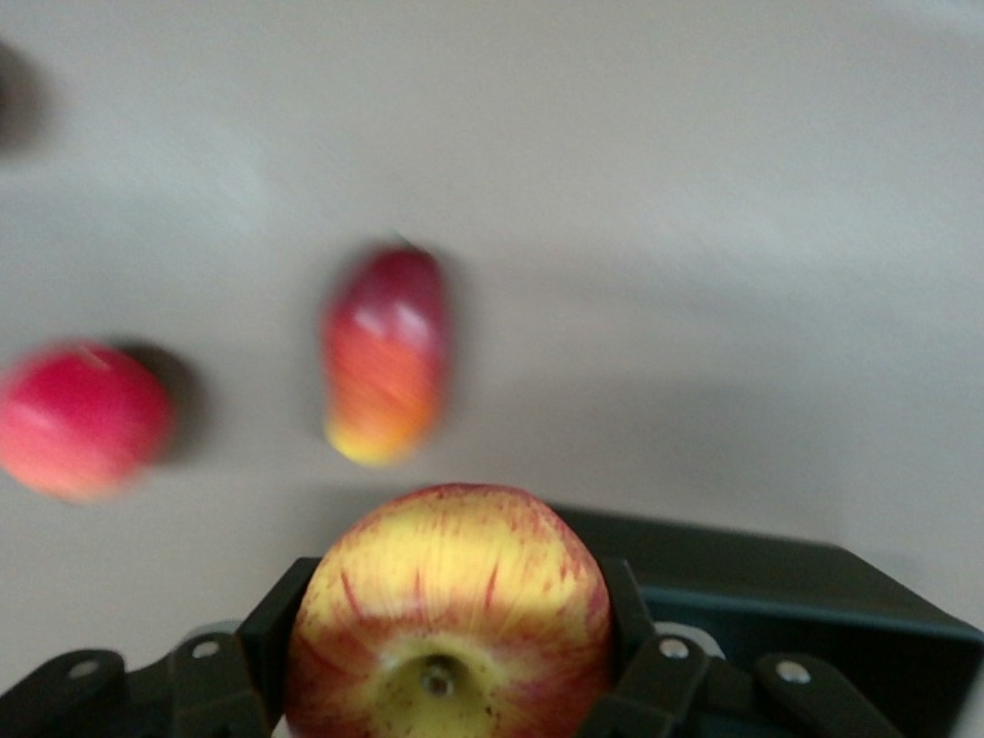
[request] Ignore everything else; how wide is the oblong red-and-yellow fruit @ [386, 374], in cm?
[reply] approx. 6.5 cm
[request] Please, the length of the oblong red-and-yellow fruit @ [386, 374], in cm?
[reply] approx. 11.3 cm
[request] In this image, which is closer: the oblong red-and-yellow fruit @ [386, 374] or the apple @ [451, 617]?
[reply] the apple
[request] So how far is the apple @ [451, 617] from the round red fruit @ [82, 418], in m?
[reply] approx. 0.257 m
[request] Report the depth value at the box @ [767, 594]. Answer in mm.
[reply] approx. 308 mm
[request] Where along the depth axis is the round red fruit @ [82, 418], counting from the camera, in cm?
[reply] approx. 28.7 cm
